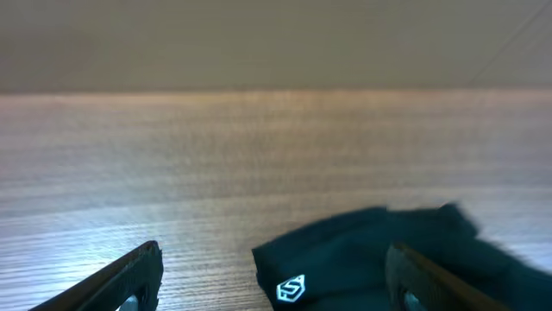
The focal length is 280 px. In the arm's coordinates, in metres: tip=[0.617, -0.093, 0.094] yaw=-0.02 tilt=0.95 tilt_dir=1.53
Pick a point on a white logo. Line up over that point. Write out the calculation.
White logo: pixel (291, 289)
Spot straight below the gripper: (270, 278)
Offset right in the image ≈ 0.013 m
Offset up in the image ≈ -0.007 m
Image right, in the arm's axes = (cos(yaw), sin(yaw)) = (cos(-0.02), sin(-0.02)) = (1.000, -0.020)
Image up, in the arm's axes = (-sin(yaw), cos(yaw)) = (0.020, 1.000)
Move = offset right · image right + offset up · image up = 0.013 · (1.000, -0.020) + (-0.007) · (0.020, 1.000) = (0.013, -0.007) m
New position = tip + move = (0.617, -0.093) + (0.013, -0.007) = (0.630, -0.100) m
Length of the move = √(0.013² + (-0.007)²) = 0.015 m
Lined up before the move (within 0.02 m)? 0.015 < 0.02, so yes
